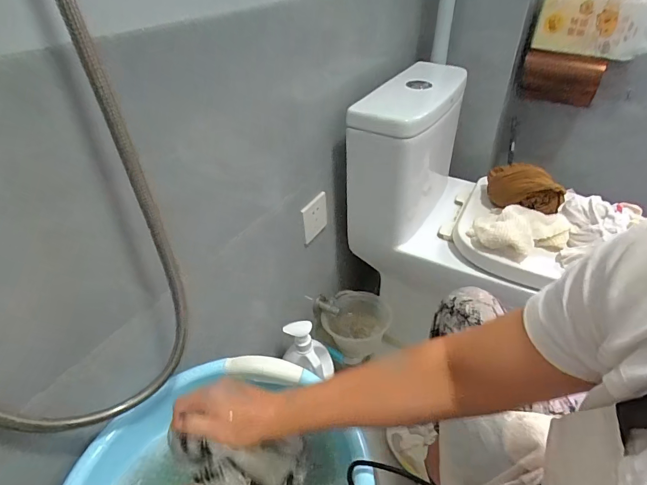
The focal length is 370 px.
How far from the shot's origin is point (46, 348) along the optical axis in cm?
42.3

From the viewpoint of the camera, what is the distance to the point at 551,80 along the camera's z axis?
3.223 ft

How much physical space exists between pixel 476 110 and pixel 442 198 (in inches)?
13.76

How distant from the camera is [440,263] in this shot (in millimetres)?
805

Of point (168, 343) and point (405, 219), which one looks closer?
point (168, 343)

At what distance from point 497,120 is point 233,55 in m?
0.829

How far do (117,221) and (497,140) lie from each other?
44.69 inches

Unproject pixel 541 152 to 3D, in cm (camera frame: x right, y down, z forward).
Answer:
(73.4, -30.1, 119.5)

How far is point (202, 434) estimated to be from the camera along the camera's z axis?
39.7 cm

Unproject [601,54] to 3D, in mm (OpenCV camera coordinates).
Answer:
(740, -501, 934)

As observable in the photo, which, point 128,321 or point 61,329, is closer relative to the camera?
point 61,329

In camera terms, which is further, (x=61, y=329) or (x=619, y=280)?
(x=61, y=329)

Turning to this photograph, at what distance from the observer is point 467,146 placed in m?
1.190

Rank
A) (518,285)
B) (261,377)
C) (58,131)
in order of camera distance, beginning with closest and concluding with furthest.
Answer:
(58,131) < (261,377) < (518,285)

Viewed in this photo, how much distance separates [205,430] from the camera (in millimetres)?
397

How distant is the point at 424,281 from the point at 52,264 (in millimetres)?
679

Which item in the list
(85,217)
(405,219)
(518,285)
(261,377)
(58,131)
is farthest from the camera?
(405,219)

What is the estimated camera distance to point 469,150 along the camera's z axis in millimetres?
1201

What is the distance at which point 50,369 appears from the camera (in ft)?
1.411

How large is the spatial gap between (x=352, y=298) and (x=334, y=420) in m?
0.613

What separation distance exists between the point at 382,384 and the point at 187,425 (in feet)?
0.681

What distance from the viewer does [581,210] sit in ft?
2.411

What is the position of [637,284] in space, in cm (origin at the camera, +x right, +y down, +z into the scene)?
(18.7, 2.5, 20.7)
